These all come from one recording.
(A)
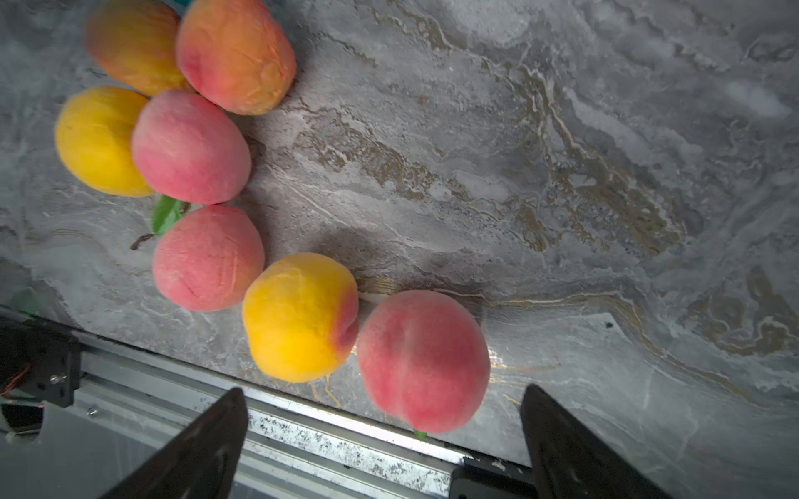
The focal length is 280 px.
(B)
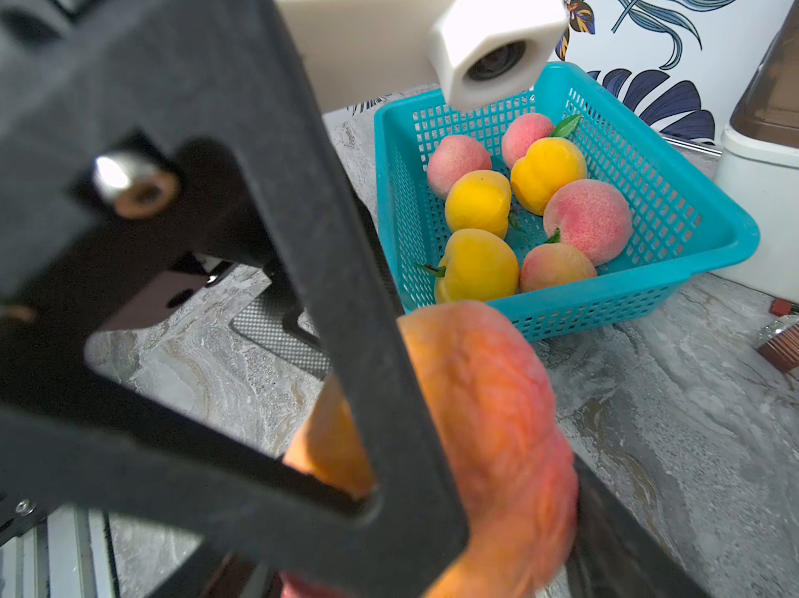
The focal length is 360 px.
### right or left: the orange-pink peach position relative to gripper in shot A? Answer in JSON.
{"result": "left"}

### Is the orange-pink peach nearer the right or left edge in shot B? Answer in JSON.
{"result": "right"}

